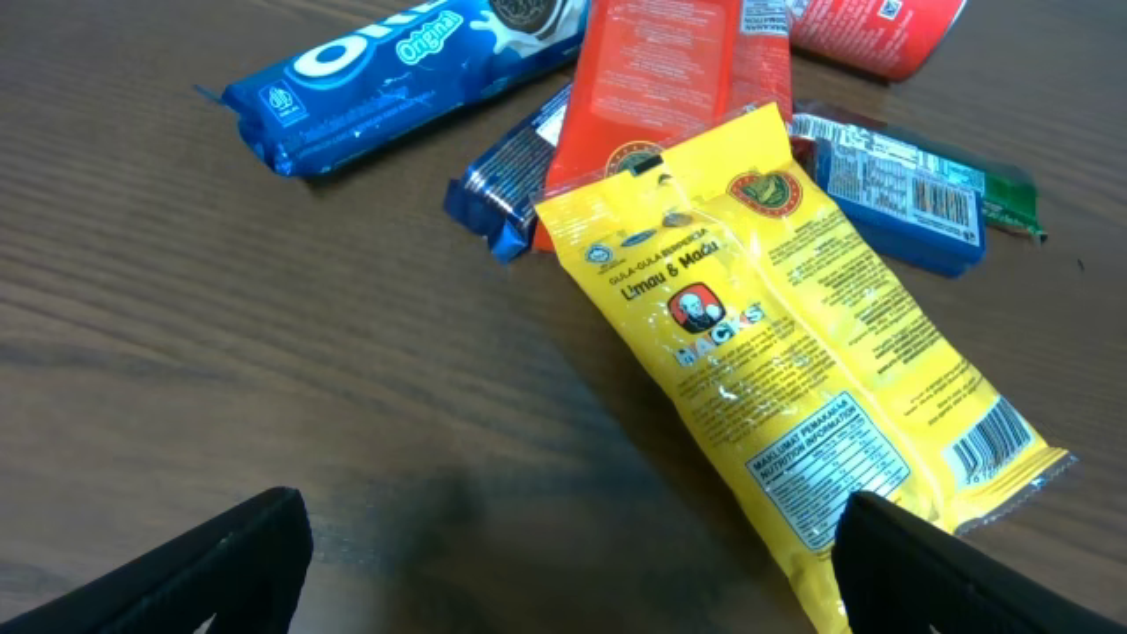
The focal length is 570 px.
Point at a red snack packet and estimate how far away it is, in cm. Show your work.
Position in the image: (682, 58)
Endpoints: (573, 94), (789, 94)
Apparent size = 789 - 573 = 216 px
Physical size: about 8.9 cm
Distance from the camera = focal length * physical size / apparent size = 570 * 8.9 / 216 = 23.5 cm
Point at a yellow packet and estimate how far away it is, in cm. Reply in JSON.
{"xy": [835, 404], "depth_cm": 17.7}
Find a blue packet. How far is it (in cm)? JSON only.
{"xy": [451, 51], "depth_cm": 22.5}
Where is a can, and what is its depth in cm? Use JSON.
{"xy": [877, 36], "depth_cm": 27.6}
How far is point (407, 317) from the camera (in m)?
0.20
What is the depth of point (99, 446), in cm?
16.9
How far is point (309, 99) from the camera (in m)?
0.20
